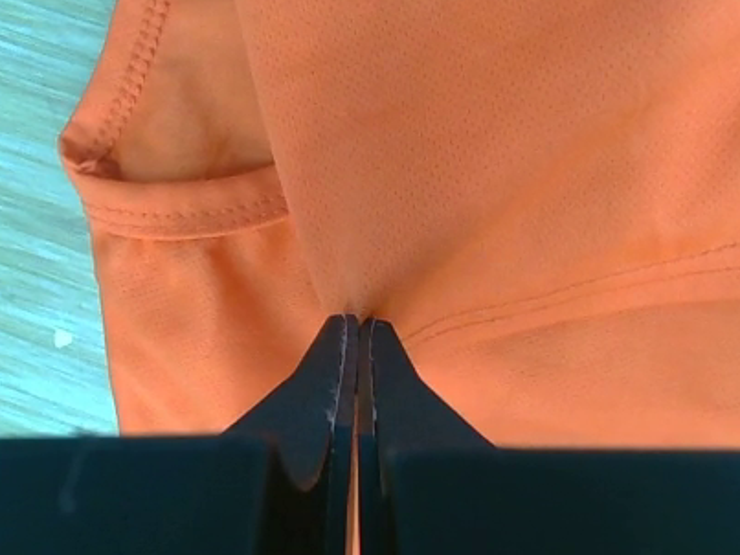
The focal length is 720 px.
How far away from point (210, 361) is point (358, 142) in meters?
0.071

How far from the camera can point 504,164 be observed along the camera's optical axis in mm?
166

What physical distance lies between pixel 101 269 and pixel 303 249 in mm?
64

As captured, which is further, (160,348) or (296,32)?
(160,348)

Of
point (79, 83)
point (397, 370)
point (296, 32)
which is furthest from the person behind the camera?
point (79, 83)

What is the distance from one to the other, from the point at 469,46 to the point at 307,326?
0.275ft

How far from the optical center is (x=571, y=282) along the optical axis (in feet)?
0.587

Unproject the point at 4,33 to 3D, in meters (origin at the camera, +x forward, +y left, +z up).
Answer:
(0.185, 0.096, 0.064)

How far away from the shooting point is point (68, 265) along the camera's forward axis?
0.207 metres

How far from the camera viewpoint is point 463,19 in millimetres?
161

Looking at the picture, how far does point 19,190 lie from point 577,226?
15.2 centimetres

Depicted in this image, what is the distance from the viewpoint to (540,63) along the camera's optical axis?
0.163 m

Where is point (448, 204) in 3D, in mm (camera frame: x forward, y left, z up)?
(165, -18, 17)

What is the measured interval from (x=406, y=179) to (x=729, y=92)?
78 millimetres

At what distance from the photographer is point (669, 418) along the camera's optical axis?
20.2 centimetres

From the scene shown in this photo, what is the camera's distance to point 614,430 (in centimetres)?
20.6

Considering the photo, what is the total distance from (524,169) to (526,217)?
1.1 centimetres

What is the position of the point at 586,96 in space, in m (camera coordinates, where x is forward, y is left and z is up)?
(0.163, -0.050, 0.042)

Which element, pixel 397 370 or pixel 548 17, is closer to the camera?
pixel 397 370

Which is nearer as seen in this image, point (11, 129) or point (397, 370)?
point (397, 370)

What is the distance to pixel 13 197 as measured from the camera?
202 mm

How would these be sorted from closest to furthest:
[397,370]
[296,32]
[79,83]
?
[397,370] → [296,32] → [79,83]

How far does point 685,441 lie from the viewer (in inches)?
8.06
